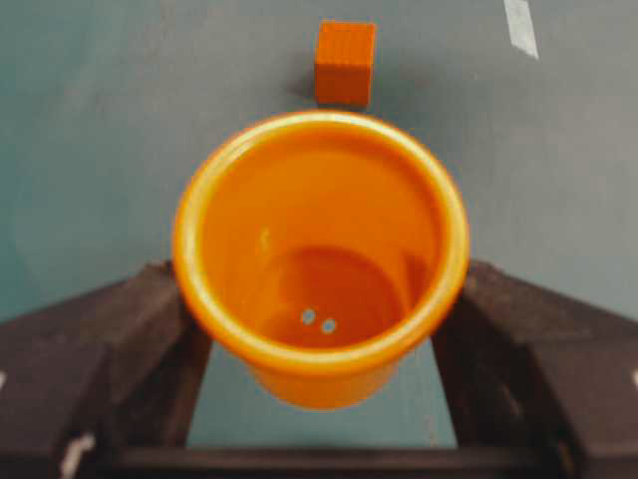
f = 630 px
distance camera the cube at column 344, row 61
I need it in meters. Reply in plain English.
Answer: The distance from the camera to the cube at column 344, row 61 is 0.263 meters.
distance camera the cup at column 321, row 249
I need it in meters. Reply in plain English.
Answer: The distance from the camera to the cup at column 321, row 249 is 0.157 meters.
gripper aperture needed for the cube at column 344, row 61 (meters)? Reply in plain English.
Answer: For the cube at column 344, row 61, the width is 0.024 meters.
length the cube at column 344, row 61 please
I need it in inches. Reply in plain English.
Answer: Measured end to end, the cube at column 344, row 61 is approximately 1.4 inches.
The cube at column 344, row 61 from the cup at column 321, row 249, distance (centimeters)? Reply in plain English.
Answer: The 3D distance between the cube at column 344, row 61 and the cup at column 321, row 249 comes to 13.1 centimeters.
